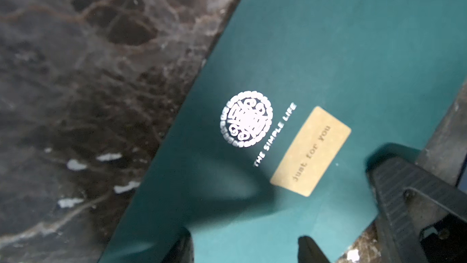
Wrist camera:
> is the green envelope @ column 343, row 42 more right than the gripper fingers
Yes.
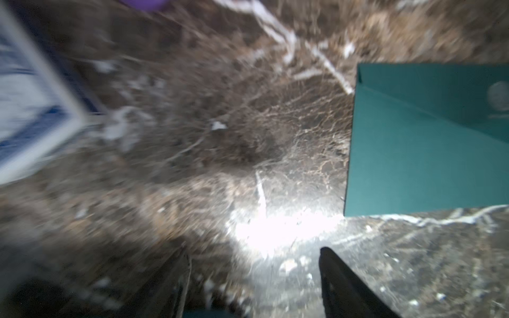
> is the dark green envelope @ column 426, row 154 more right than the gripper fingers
Yes.
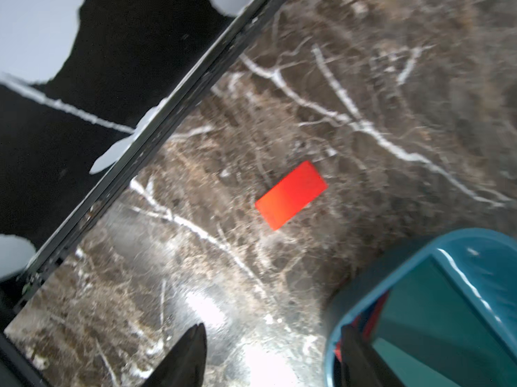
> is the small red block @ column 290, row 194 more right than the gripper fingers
Yes.
